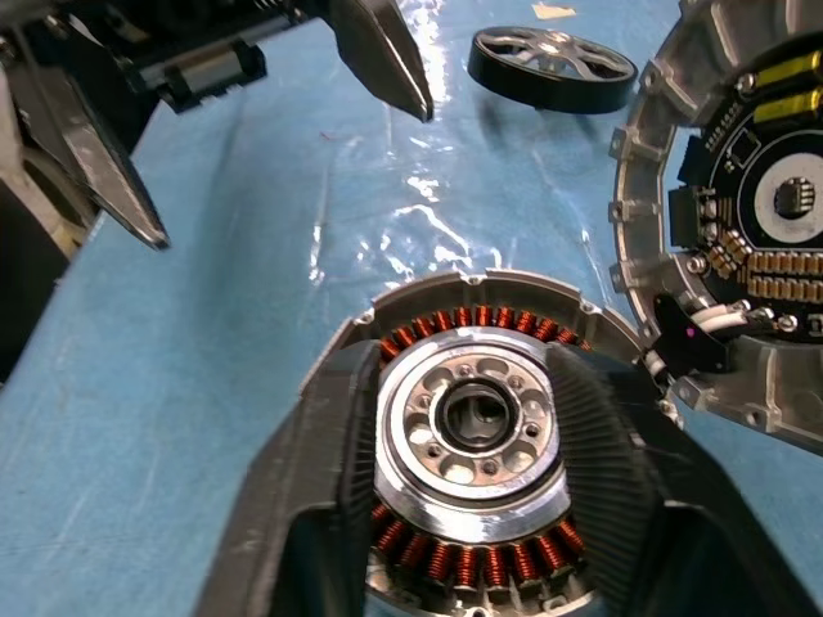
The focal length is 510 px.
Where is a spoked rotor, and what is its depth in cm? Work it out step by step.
Pixel: (549, 72)
Endpoints: (469, 53), (630, 87)
Span in the image = sqrt((630 - 469)^2 + (87 - 53)^2) = 165 px
Real span ≈ 8.2 cm
Depth = focal length * real span / span in the image = 510 * 8.2 / 165 = 25.3 cm
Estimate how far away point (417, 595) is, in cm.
10.1
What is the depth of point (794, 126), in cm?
8.8
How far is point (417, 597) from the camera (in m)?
0.101
